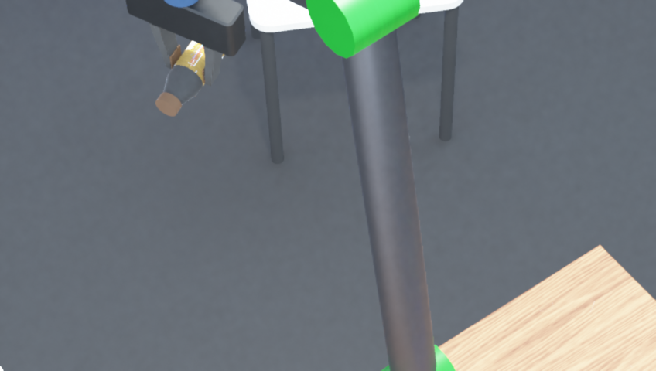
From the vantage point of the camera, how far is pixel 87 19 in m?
3.78

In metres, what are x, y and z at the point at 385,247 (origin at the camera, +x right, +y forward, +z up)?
(0.063, 1.708, -0.068)

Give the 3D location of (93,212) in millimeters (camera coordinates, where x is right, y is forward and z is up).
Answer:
(-511, 3436, -58)

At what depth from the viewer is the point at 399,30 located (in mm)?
3734

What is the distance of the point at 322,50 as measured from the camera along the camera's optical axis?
3.70m

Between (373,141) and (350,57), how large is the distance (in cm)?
11.2

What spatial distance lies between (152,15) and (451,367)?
557 millimetres

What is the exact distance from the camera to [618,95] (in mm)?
3594

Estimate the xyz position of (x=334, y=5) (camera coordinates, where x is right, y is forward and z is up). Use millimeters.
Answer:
(6, 1452, 166)

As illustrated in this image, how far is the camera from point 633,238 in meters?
3.35

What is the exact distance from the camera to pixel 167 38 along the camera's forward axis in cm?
194.0

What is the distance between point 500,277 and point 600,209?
11.20 inches

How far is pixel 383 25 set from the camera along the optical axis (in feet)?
4.83

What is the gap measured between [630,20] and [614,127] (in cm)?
33.3

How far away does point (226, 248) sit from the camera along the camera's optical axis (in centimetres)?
336.8

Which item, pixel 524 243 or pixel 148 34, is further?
pixel 148 34

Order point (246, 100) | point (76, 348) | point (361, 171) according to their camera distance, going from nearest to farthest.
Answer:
1. point (361, 171)
2. point (76, 348)
3. point (246, 100)

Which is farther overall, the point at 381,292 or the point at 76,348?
the point at 76,348

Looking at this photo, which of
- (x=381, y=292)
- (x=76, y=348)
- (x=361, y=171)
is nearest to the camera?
(x=361, y=171)

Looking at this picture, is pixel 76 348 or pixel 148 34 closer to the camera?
pixel 76 348

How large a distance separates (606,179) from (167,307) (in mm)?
996

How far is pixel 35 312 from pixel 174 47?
57.17 inches

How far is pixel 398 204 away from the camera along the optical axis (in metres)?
1.66
